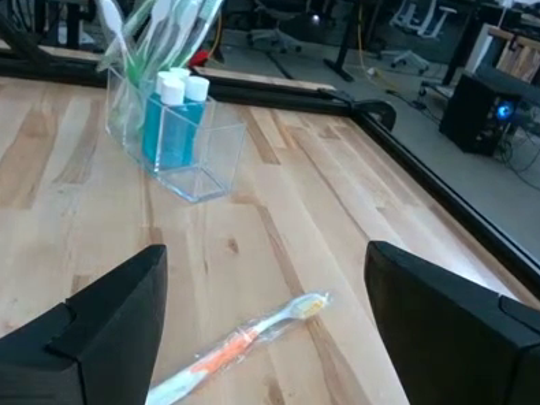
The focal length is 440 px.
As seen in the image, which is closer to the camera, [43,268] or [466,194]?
[43,268]

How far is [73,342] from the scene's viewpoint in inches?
2.39

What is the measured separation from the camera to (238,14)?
4.672m

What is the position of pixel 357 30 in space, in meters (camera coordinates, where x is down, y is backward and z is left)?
(-1.860, -4.869, -0.937)

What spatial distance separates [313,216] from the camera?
46.1 cm

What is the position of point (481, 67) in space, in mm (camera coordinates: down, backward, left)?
(-1033, -3517, -1613)

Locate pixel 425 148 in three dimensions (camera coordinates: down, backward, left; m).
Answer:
(-0.387, -3.265, -1.100)

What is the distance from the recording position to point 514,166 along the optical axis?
3298 mm

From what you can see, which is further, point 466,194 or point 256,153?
point 466,194

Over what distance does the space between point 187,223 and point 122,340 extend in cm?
33.0

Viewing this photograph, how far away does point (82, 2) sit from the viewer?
1416 mm

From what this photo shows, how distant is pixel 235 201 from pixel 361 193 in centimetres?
16.3

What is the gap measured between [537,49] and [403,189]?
10.445 feet

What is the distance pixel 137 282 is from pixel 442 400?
0.060 meters

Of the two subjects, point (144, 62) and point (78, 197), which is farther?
point (144, 62)

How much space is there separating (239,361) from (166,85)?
10.28 inches

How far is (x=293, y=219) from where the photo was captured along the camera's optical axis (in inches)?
17.69

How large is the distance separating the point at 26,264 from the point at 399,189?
428mm

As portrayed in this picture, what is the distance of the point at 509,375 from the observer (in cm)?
6.8

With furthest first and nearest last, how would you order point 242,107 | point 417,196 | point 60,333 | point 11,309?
point 242,107 → point 417,196 → point 11,309 → point 60,333

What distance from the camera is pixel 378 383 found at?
11.76 inches

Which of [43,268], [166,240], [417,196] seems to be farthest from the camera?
[417,196]

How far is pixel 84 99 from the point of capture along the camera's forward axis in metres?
0.592
